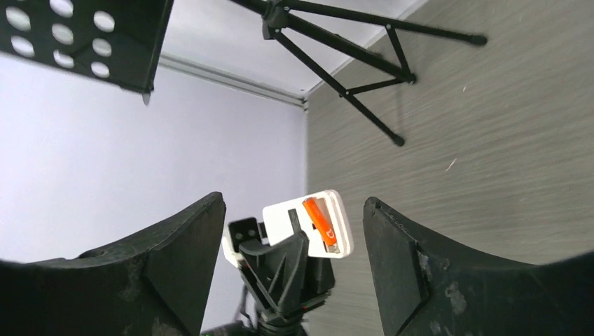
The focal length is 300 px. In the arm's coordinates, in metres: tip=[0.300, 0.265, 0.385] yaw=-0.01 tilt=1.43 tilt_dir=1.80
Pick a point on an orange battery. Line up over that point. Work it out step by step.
Orange battery: pixel (322, 225)
Going straight down, the gripper lands at: (585, 256)
Error right in the picture ≈ -0.071 m
Error up in the picture ≈ 0.010 m
Picture right, in the arm's axes = (cos(yaw), sin(yaw)) = (cos(-0.01), sin(-0.01)) = (1.000, -0.010)
Picture up, in the arm's axes = (-sin(yaw), cos(yaw)) = (0.010, 1.000)
Move = error right * picture right + error up * picture up = -0.071 * (1.000, -0.010) + 0.010 * (0.010, 1.000) = (-0.071, 0.011) m
Goal = tip + move = (0.300, 0.265) + (-0.071, 0.011) = (0.229, 0.276) m
Length of the move = sqrt((-0.071)^2 + 0.011^2) = 0.072 m
Lined up to begin with (within 0.02 m)? 0.072 >= 0.02, so no
